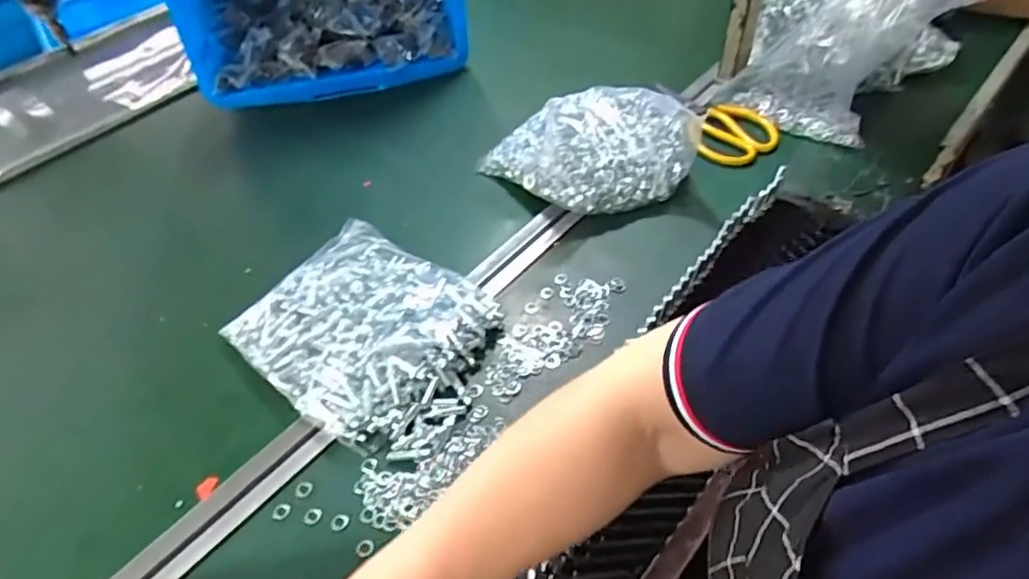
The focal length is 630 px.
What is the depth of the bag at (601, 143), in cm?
73.7
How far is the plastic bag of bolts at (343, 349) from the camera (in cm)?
60.3
